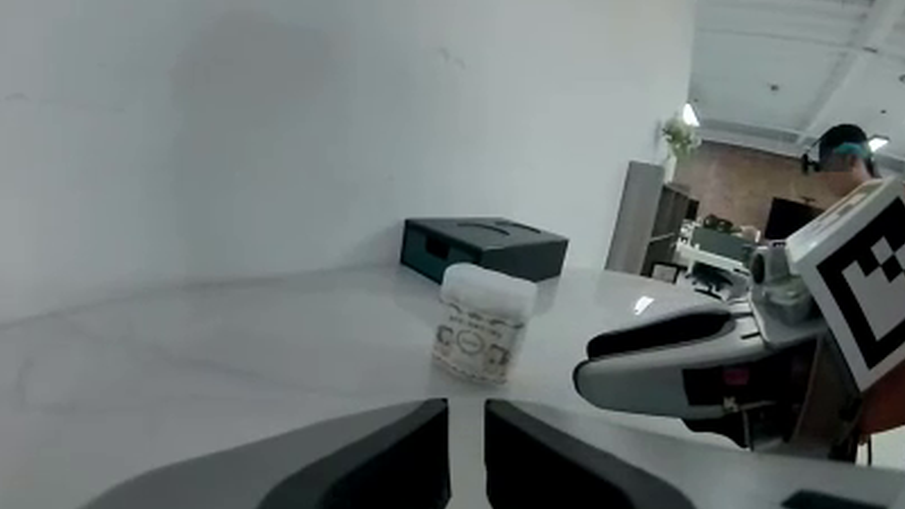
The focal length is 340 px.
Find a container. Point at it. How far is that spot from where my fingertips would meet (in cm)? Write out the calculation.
Where the fingertips would meet: at (491, 394), depth ≈ 11.0 cm
Container: at (485, 320), depth ≈ 24.4 cm
Forward = object depth − fingertip depth = 24.4 − 11.0 = 13.4 cm
Right of the fingertips ≈ 0.4 cm
Down from the fingertips ≈ 0.7 cm
Total distance = √(forward² + right² + down²) = √(13.4² + 0.4² + 0.7²) = 13.4 cm
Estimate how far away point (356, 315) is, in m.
0.334
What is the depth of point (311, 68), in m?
0.337
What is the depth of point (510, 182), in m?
0.670
